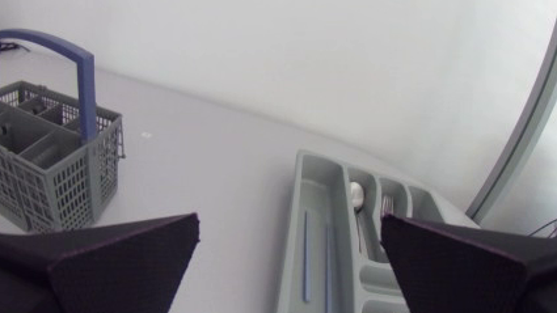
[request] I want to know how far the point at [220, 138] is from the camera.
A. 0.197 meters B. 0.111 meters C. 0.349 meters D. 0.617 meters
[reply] D
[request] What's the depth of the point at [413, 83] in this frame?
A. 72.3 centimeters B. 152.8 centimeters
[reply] A
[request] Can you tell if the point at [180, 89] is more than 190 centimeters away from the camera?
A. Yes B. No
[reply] B
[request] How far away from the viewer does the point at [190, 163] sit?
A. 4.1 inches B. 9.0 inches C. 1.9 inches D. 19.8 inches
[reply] D
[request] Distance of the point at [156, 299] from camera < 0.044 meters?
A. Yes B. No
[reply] B
